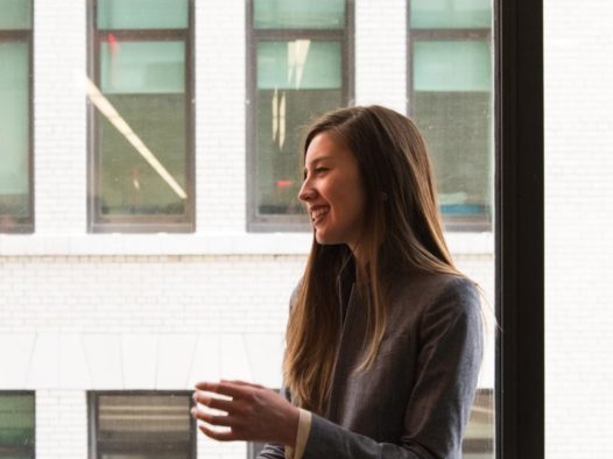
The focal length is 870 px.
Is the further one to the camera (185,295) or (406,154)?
(185,295)

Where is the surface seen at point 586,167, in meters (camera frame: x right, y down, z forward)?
(0.70, -0.15, 2.35)

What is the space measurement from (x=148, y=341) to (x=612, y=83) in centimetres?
137

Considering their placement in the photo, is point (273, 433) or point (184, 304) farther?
point (184, 304)

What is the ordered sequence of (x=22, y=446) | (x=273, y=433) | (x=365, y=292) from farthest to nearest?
1. (x=22, y=446)
2. (x=365, y=292)
3. (x=273, y=433)

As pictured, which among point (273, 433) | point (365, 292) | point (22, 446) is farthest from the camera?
point (22, 446)

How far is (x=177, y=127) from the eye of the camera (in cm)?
232

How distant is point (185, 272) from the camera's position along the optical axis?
228cm

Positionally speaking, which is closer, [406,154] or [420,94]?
[406,154]

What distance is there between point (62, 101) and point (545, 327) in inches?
54.3

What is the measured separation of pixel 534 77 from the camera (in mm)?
2255

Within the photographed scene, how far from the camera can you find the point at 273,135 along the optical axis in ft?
7.63

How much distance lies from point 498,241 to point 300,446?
98 cm

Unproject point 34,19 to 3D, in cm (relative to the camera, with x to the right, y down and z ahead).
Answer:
(-72, -55, 227)

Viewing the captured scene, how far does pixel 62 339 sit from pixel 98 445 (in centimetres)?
30

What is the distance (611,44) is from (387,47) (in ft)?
1.84

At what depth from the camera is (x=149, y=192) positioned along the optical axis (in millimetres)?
2290

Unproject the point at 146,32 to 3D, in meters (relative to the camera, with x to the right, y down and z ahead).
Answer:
(-0.43, -0.52, 2.32)

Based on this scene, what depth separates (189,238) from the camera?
7.49 feet

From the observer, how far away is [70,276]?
7.33 feet

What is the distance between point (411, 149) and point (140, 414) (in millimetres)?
1027

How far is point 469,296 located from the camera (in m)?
1.63

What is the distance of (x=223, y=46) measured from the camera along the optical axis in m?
2.34
